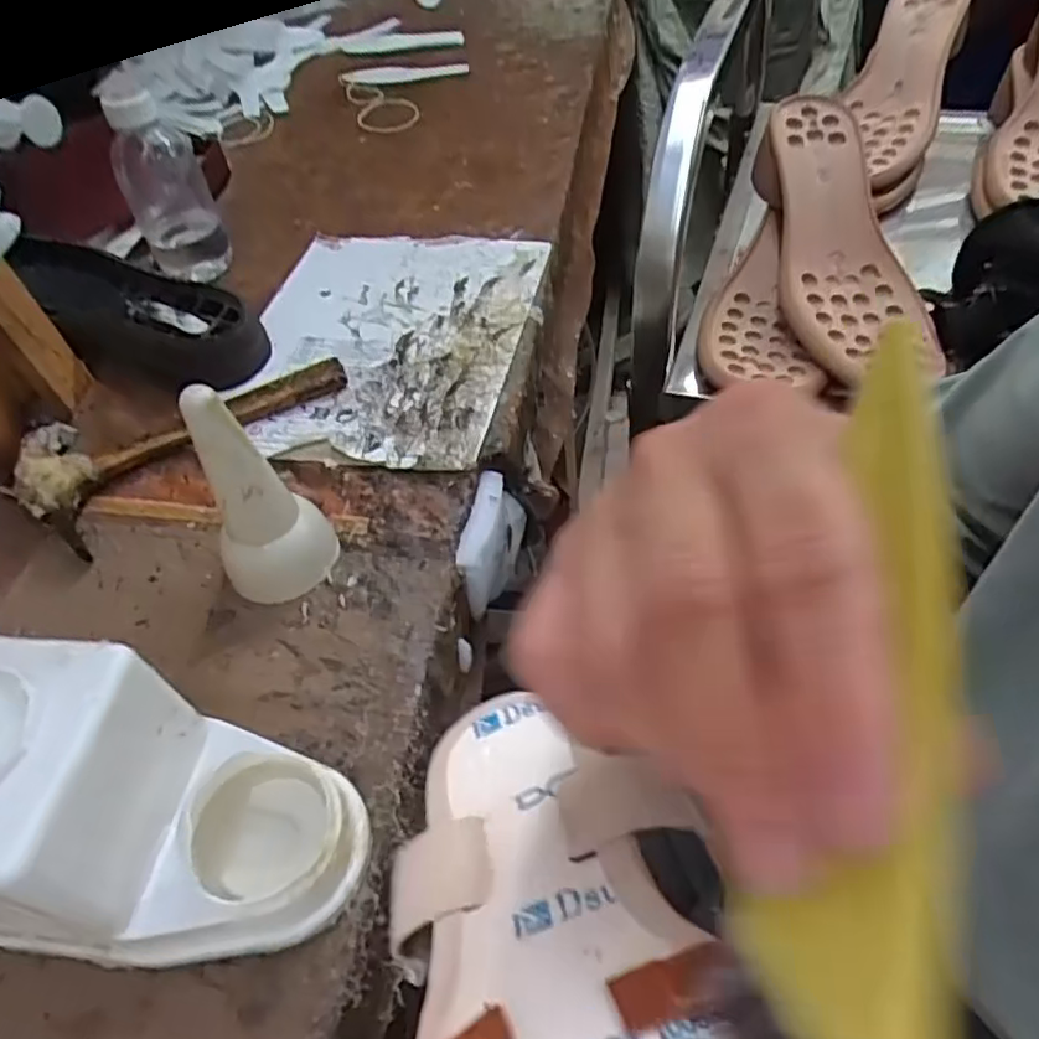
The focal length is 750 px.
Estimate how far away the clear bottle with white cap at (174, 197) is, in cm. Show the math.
Edges: (124, 89), (203, 282)
Real span ≈ 18.9 cm
Span in the image = √((203 − 124)² + (282 − 89)²) = 209 px
Depth = focal length × real span ÷ span in the image = 750 × 18.9 ÷ 209 = 67.8 cm
